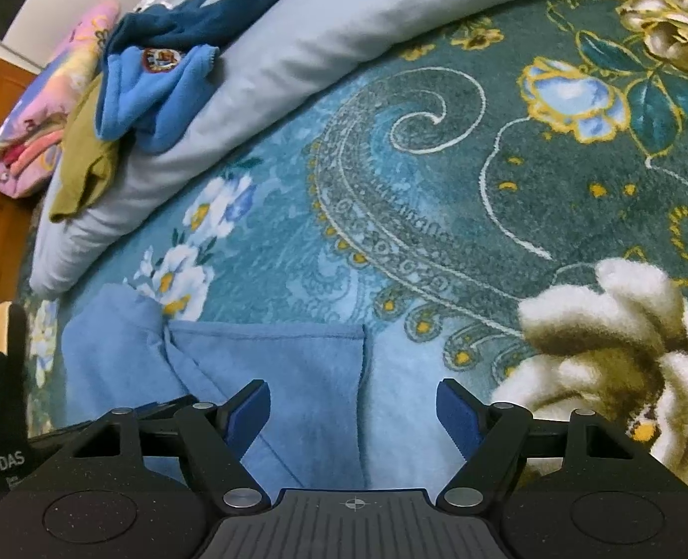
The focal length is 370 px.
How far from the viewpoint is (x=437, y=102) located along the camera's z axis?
241 mm

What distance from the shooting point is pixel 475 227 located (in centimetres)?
20.2

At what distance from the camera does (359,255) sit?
9.30 inches

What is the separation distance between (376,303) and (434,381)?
2.30 inches

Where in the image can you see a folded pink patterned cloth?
[35, 126]

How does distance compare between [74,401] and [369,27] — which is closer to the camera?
[369,27]

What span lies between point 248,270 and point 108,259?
0.298 metres

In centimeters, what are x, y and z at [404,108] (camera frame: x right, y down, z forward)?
(4.4, -12.7, 25.4)

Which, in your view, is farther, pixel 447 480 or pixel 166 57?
pixel 166 57

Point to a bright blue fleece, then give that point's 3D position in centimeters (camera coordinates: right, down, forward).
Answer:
[159, 86], at (-18.1, -19.2, 29.9)

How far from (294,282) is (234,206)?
0.112 metres

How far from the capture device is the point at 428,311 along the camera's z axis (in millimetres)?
202

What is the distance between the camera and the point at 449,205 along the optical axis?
214mm

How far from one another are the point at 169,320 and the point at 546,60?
0.388 meters

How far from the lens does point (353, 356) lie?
0.216m

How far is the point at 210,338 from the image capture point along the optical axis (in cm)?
28.4

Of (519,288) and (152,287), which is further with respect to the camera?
(152,287)

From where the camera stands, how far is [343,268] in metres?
0.240

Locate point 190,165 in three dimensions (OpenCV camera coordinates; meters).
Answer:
(-0.154, -0.117, 0.342)
